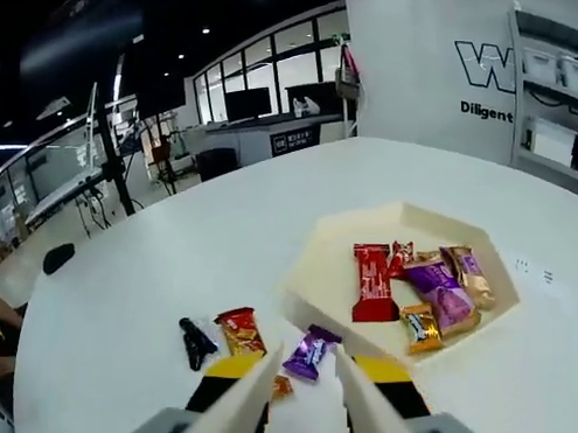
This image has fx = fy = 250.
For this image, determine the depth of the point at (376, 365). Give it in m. 0.08 metres
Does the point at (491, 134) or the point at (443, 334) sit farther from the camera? the point at (491, 134)
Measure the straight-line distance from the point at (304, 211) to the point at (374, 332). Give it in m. 0.23 metres
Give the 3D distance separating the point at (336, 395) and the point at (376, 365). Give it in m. 0.07 metres
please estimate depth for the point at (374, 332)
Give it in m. 0.16 metres
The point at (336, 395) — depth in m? 0.13 metres
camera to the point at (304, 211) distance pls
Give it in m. 0.37 metres
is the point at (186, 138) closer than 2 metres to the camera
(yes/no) no
